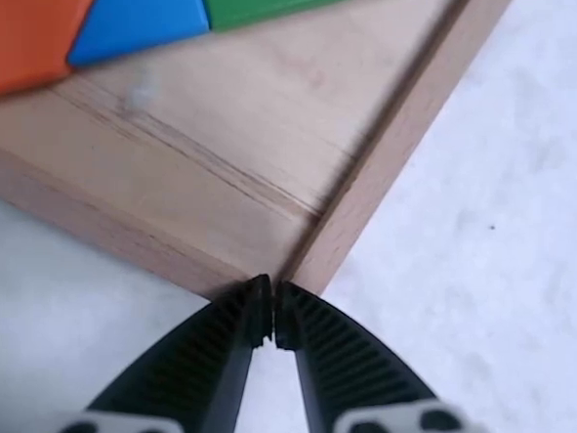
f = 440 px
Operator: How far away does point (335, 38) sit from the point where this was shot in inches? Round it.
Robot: 5 inches.
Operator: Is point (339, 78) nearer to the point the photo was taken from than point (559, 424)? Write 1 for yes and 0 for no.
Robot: 1
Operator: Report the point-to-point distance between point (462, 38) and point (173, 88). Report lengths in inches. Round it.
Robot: 3 inches.
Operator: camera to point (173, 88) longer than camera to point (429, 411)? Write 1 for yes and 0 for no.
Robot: 1
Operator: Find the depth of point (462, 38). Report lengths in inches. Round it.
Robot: 5 inches.
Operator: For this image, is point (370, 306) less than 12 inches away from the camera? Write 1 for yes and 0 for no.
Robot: 1
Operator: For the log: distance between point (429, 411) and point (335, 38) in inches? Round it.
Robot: 4 inches.
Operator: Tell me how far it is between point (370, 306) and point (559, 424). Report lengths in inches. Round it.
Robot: 4 inches.
